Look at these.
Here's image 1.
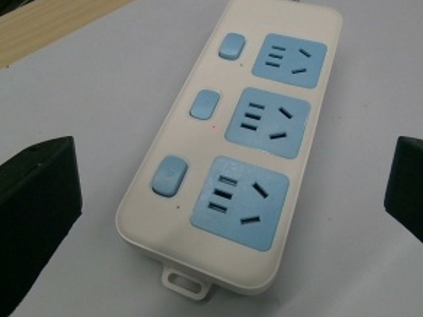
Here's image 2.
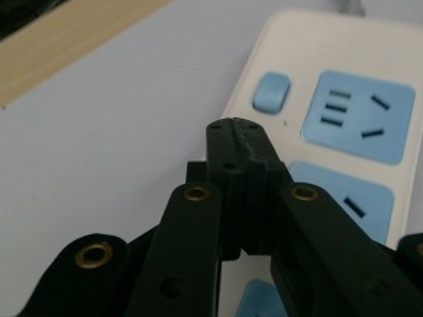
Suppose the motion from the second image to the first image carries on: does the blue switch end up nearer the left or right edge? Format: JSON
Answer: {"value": "left"}
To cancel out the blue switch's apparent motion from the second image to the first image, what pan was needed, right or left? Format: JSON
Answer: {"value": "left"}
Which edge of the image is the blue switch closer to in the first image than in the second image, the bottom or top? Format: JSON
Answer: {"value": "bottom"}
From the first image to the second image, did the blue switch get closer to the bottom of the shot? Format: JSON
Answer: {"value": "no"}
